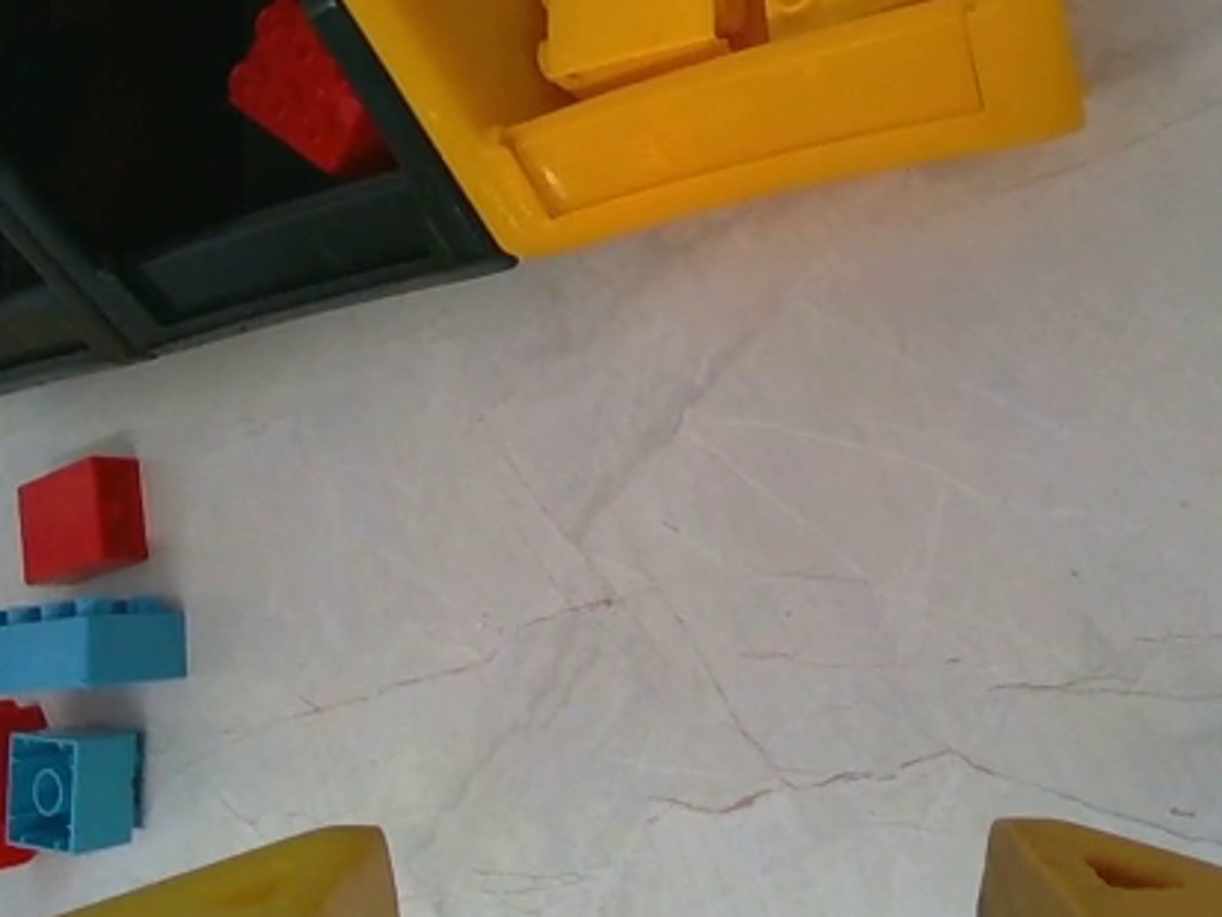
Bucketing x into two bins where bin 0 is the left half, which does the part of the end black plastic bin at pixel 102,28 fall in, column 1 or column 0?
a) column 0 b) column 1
a)
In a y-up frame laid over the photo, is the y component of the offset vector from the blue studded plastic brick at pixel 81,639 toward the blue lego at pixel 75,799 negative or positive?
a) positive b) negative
b)
